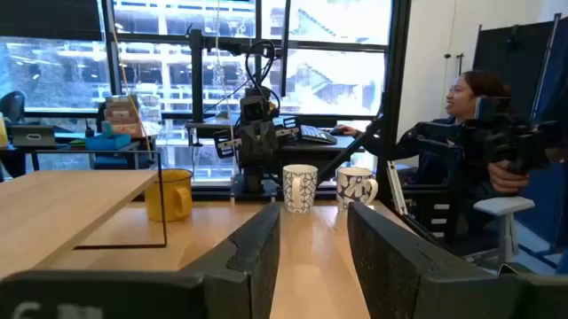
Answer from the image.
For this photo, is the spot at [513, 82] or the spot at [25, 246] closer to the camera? spot at [25, 246]
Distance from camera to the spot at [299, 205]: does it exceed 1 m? Nope.
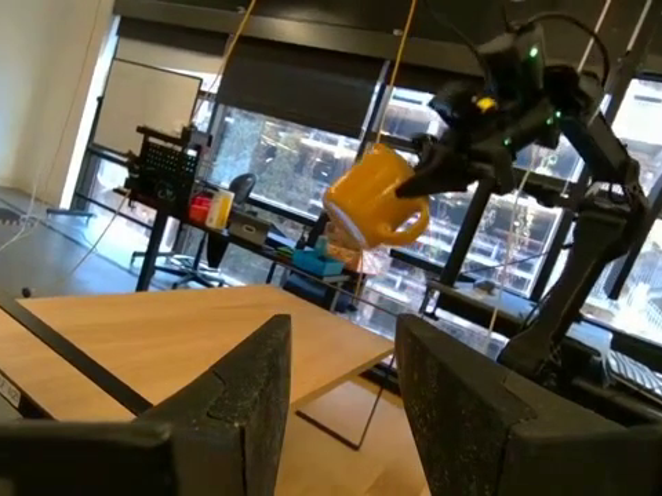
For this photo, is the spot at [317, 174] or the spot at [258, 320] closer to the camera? spot at [258, 320]
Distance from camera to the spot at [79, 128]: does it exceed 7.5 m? Nope.
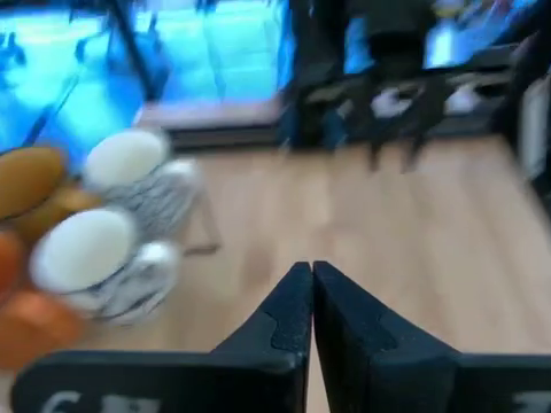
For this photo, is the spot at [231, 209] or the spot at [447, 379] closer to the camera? spot at [447, 379]
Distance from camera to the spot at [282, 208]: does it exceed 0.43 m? Yep.
